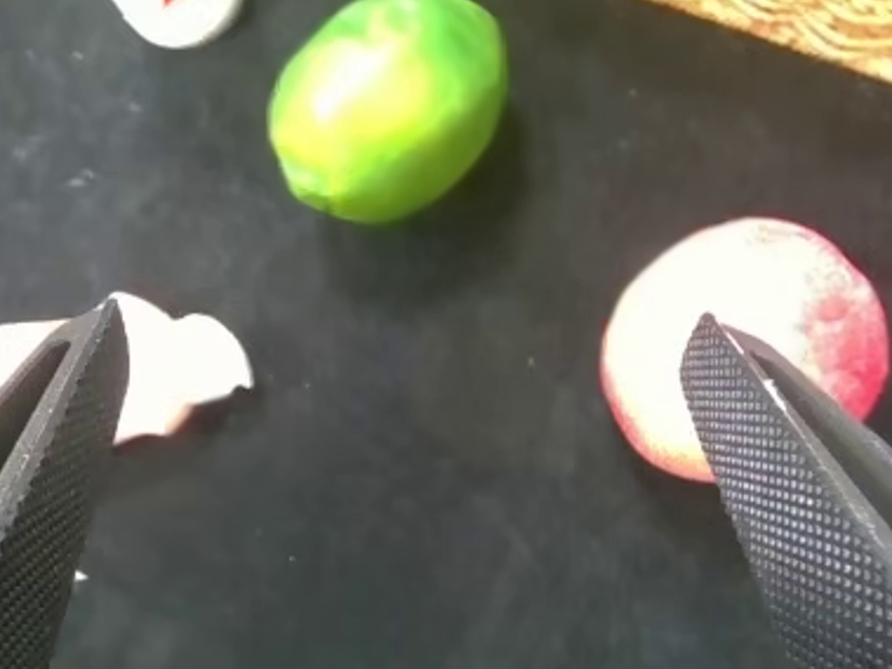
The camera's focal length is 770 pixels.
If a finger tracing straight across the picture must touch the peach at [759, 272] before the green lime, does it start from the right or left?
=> right
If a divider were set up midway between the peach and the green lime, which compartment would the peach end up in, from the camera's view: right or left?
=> right
